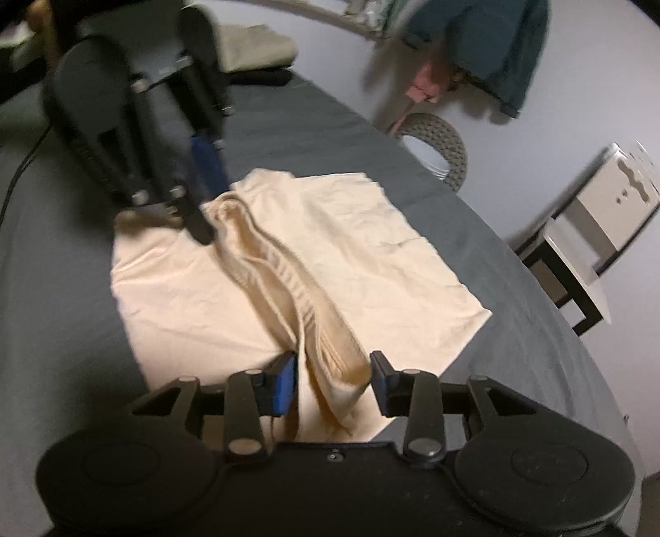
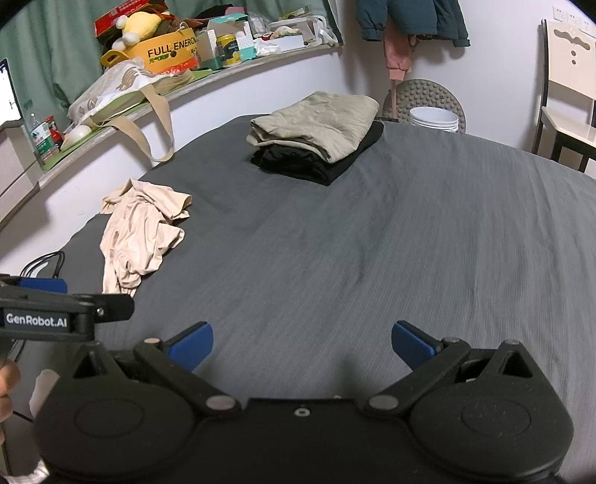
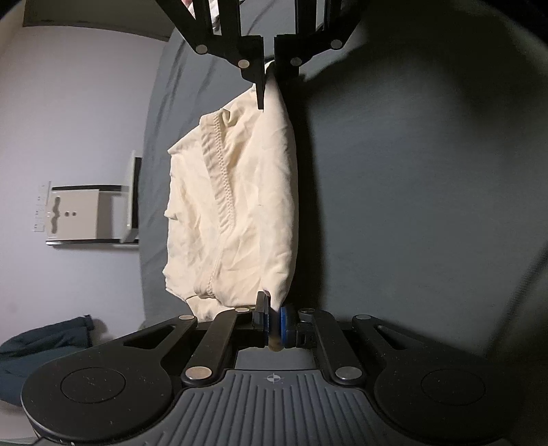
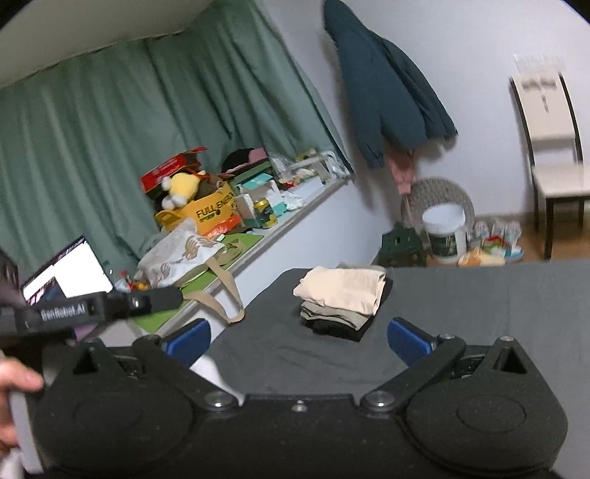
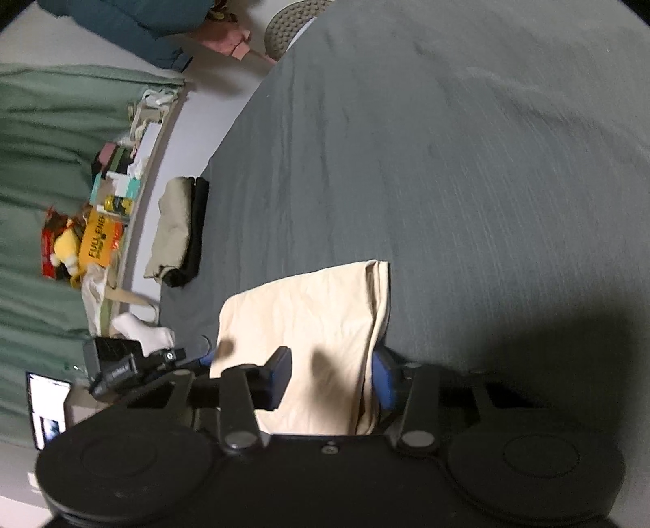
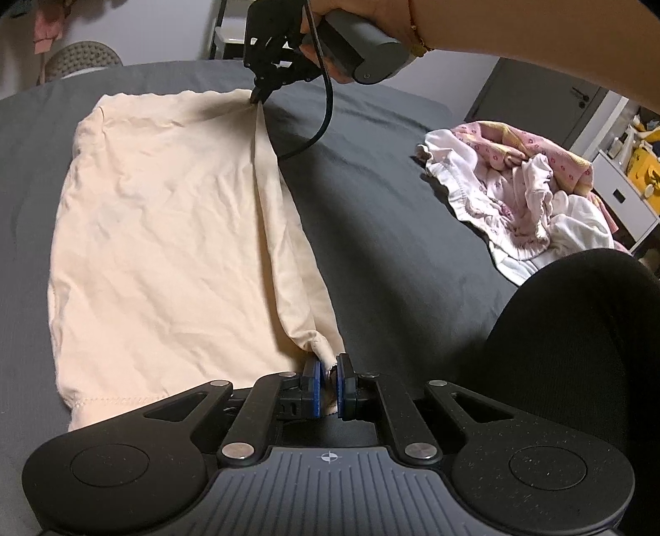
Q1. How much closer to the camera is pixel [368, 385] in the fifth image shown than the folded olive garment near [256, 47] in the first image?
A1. 20.8cm

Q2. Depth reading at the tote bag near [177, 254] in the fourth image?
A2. 94.3cm

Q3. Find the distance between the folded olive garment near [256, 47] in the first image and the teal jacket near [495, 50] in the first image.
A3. 98.6cm

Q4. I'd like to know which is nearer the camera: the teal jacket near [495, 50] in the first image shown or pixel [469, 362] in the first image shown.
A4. Pixel [469, 362] in the first image shown

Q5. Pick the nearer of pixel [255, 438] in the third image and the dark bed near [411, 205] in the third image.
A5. Pixel [255, 438] in the third image

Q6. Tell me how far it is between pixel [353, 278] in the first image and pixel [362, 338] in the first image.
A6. 5.0cm

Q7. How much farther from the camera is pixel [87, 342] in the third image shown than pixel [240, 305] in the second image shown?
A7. 72.0cm

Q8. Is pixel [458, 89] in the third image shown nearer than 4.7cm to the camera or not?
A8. No

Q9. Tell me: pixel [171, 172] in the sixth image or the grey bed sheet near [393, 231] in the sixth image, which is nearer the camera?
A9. Pixel [171, 172] in the sixth image

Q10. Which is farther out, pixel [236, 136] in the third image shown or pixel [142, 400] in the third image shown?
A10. Pixel [236, 136] in the third image shown

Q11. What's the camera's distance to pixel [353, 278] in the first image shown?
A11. 22.9cm

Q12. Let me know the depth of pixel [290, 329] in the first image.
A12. 15.9cm

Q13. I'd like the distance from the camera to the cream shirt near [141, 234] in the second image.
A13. 33.4cm

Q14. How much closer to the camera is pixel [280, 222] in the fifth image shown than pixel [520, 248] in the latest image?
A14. 5.5cm

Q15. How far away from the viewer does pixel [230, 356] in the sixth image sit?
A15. 14.9cm

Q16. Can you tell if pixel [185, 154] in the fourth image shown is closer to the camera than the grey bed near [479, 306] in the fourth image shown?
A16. No

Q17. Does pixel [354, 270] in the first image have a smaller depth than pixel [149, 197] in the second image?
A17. Yes

